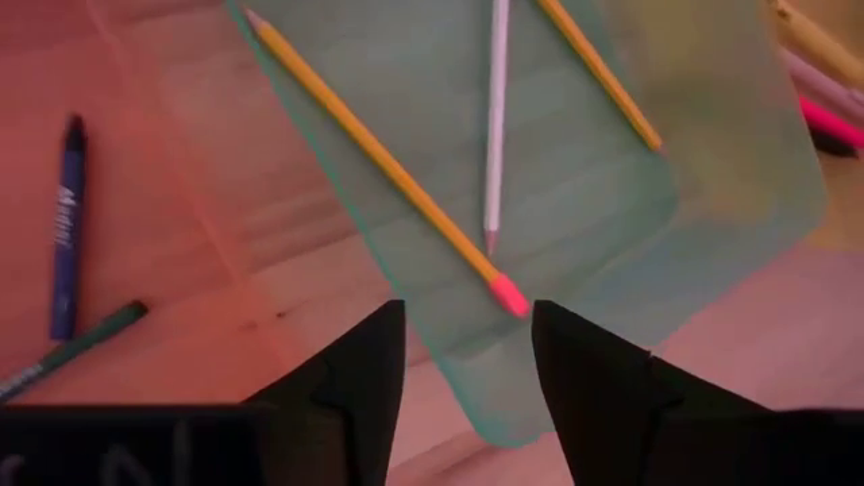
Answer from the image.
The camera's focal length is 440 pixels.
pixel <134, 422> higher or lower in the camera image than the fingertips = Lower
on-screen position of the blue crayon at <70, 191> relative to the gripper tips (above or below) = Above
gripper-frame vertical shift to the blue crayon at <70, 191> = Up by 0.018 m
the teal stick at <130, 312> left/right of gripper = Left
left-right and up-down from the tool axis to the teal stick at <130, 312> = Left by 0.133 m and down by 0.029 m
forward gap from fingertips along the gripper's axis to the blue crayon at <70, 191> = 0.069 m
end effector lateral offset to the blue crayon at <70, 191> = Left by 0.153 m
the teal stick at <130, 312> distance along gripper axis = 0.058 m
